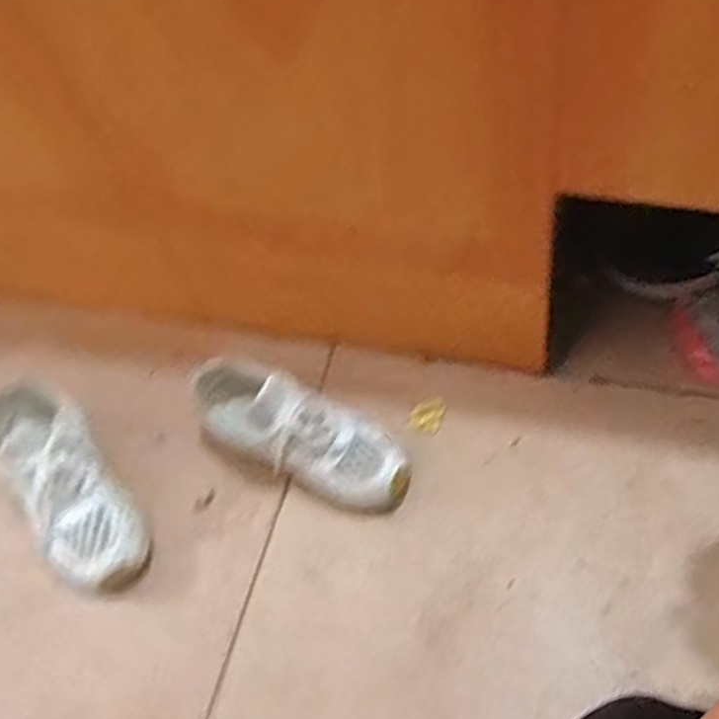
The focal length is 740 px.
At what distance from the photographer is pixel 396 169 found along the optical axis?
2.133 ft

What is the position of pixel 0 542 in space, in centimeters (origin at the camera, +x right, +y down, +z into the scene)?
(-36.1, 19.6, 82.4)

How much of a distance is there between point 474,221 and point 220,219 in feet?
0.83

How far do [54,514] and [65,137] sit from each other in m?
0.34

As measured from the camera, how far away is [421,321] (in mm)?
812

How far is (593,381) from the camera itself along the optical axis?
2.669 ft

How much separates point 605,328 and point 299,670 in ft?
1.63

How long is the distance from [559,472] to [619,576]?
0.12m

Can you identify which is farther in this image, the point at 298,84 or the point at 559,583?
the point at 559,583

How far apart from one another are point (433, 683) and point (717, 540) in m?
0.32

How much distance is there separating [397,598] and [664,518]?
0.28 m

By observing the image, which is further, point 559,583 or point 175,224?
point 175,224

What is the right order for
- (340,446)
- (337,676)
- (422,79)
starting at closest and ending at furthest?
1. (422,79)
2. (337,676)
3. (340,446)

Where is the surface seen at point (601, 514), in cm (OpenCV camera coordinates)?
(24.8, 15.8, 71.3)

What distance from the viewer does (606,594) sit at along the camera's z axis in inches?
26.57

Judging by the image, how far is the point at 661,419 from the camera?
30.51 inches

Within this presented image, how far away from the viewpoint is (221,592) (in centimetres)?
76.0

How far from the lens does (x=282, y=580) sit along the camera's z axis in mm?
754

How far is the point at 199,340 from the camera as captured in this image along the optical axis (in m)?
0.98

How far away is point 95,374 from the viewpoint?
3.195 ft

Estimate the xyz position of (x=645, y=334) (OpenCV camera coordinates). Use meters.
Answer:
(0.331, -0.028, 0.821)

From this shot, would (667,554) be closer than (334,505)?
Yes

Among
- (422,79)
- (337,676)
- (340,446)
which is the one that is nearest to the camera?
(422,79)
